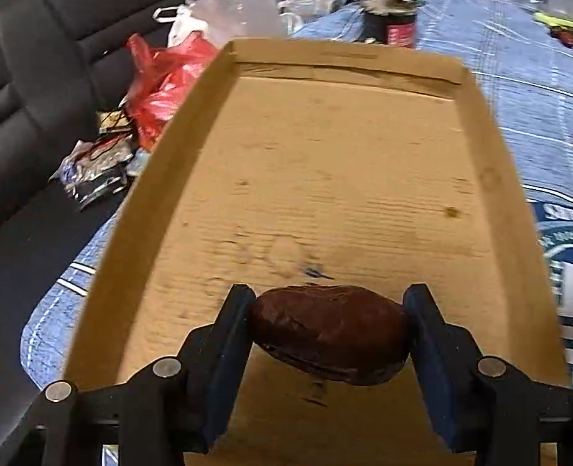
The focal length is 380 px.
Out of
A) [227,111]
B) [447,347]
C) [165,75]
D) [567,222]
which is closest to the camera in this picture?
[447,347]

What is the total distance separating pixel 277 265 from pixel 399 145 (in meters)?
0.13

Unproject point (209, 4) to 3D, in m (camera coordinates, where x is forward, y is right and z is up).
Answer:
(0.659, -0.165, 0.448)

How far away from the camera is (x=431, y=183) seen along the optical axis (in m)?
0.23

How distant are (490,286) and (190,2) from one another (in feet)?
2.58

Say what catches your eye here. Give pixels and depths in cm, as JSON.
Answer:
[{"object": "dark red date", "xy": [331, 333], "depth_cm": 9.8}, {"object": "shallow cardboard tray", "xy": [347, 160], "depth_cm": 24.8}, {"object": "dark jar", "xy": [391, 19], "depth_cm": 31.2}]

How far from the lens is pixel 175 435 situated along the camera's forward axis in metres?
0.07

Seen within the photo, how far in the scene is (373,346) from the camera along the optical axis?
0.314 ft

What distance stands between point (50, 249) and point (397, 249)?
28.98 inches

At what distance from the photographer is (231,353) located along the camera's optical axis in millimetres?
93

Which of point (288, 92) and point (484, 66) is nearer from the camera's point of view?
point (288, 92)

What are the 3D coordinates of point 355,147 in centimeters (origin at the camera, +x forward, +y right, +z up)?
(25.7, 4.7, 5.9)

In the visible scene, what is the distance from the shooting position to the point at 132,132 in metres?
0.82

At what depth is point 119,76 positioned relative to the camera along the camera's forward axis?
0.84 m

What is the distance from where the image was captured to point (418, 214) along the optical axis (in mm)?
220

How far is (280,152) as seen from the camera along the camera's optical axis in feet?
0.83

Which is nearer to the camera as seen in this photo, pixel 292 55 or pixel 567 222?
pixel 567 222

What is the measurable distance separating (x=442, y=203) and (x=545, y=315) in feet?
0.33
